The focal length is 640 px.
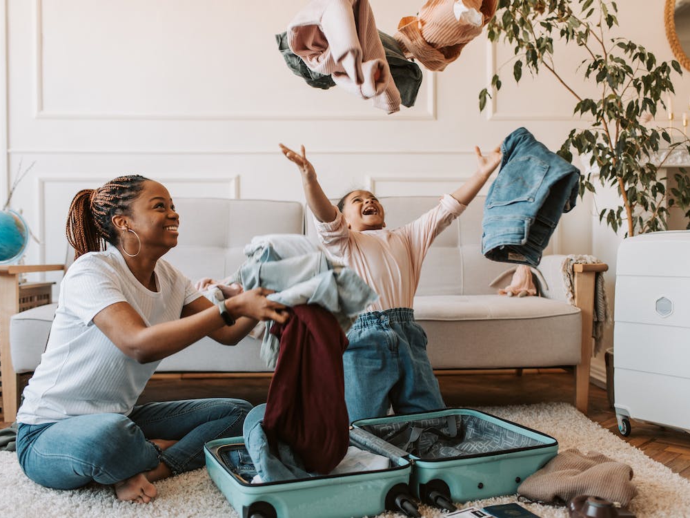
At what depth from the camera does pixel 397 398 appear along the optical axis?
6.16 feet

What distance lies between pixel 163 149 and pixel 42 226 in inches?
28.1

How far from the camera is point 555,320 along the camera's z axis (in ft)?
7.76

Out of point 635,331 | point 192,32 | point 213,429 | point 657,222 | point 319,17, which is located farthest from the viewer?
point 192,32

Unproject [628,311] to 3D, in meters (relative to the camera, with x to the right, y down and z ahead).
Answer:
(0.96, 0.18, 2.13)

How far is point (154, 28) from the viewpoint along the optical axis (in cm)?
326

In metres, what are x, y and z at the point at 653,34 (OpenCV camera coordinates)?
(1.65, -1.20, 3.39)

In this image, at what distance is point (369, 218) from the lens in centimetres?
212

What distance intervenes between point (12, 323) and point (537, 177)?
5.89ft

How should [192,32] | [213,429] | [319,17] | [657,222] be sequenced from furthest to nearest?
1. [192,32]
2. [657,222]
3. [213,429]
4. [319,17]

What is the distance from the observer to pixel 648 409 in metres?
2.06

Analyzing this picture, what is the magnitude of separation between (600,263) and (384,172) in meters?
1.27

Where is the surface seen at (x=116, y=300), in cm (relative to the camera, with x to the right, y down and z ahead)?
(-51, 9, 144)

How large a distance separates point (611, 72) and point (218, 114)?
1.87 m

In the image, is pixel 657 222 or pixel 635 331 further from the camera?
pixel 657 222

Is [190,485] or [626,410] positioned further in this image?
[626,410]

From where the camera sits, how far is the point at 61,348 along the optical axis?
5.16ft

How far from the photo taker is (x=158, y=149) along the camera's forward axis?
3265 millimetres

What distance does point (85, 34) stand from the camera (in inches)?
128

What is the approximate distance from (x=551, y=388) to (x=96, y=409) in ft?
6.70

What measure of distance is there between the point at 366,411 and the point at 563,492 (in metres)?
0.60

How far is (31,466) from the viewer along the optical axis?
5.12 ft

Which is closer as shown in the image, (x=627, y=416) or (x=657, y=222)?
(x=627, y=416)
